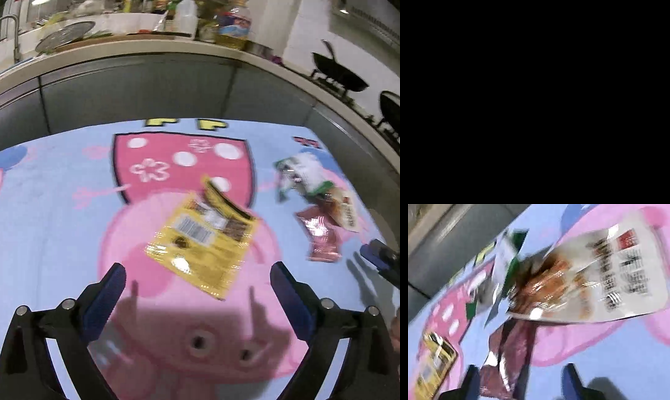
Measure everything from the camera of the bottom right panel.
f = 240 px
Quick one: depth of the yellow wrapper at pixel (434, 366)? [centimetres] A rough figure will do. around 30 centimetres
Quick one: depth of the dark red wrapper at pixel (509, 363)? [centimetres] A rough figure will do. around 18 centimetres
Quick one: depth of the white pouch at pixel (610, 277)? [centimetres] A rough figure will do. around 15 centimetres
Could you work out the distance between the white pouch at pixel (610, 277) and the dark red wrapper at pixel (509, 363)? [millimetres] around 98 millimetres
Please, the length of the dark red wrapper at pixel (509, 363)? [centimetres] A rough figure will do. around 7 centimetres
